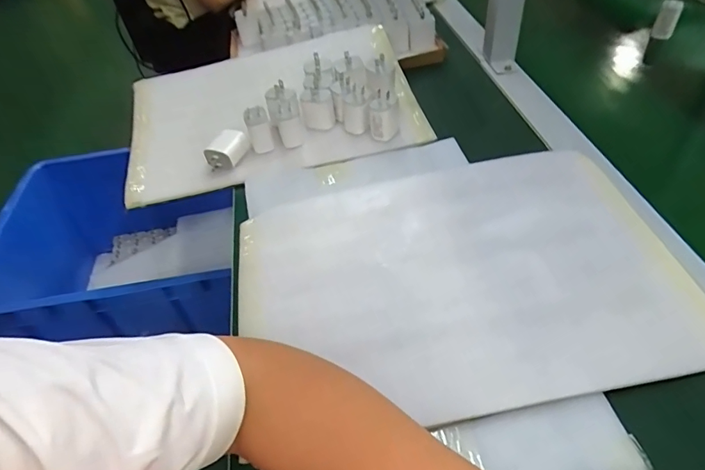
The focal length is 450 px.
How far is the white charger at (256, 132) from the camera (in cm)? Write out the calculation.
Edges: (252, 106), (265, 153)
True size ~ 6.4 cm
Size in pixels = sqrt((265 - 252)**2 + (153 - 106)**2) = 49 px
Depth = focal length * true size / size in pixels = 450 * 6.4 / 49 = 58.8 cm
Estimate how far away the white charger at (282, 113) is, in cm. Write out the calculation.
Edges: (278, 80), (294, 148)
True size ~ 9.4 cm
Size in pixels = sqrt((294 - 278)**2 + (148 - 80)**2) = 70 px
Depth = focal length * true size / size in pixels = 450 * 9.4 / 70 = 60.4 cm
